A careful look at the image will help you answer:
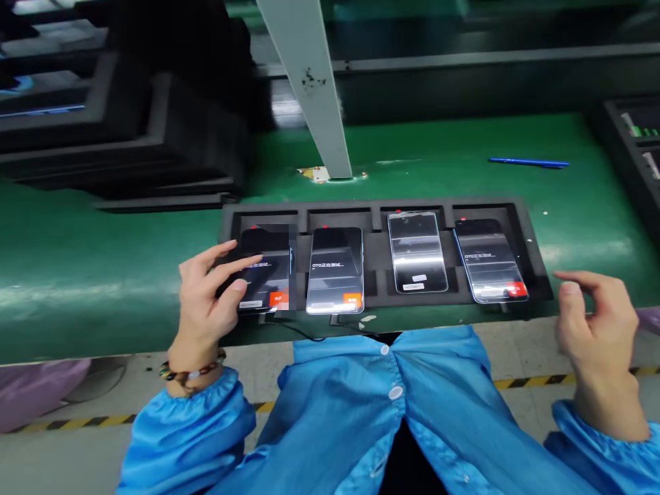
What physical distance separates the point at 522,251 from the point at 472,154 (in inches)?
10.12

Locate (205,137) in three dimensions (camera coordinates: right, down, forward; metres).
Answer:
(-0.167, -0.203, 0.332)

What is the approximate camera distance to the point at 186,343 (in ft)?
0.963

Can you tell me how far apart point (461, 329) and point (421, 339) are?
0.444ft

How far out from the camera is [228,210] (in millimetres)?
377

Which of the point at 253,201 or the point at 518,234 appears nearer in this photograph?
the point at 518,234

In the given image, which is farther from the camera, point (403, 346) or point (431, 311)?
point (403, 346)

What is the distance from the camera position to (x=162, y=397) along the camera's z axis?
0.297 metres

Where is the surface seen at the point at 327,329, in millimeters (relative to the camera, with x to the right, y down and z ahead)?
(-1, 166, 336)

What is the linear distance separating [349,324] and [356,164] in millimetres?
367

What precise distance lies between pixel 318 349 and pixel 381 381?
21.4 cm

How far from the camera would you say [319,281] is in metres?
0.338

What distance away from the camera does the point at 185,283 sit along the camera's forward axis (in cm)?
30.6

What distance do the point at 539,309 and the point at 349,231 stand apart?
1.075 feet

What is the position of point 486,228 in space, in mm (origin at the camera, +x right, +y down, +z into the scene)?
(255, -40, 307)

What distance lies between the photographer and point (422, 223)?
1.063 ft

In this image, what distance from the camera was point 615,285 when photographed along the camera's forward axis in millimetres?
180

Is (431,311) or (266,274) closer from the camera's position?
(431,311)

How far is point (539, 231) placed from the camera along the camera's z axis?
305 mm

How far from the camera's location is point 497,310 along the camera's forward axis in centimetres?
28.0

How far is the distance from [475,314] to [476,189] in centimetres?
28.2
